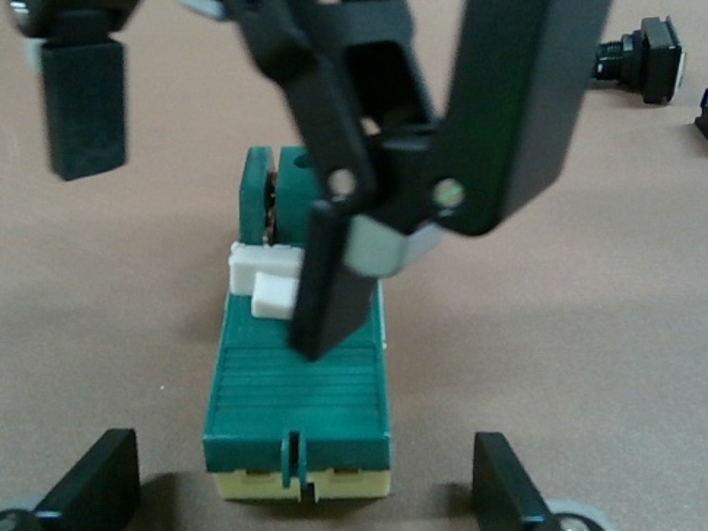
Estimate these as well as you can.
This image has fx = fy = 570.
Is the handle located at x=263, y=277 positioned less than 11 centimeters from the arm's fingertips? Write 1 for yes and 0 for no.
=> 1
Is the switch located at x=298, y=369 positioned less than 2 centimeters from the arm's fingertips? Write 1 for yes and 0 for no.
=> 0
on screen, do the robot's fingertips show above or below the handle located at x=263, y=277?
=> below
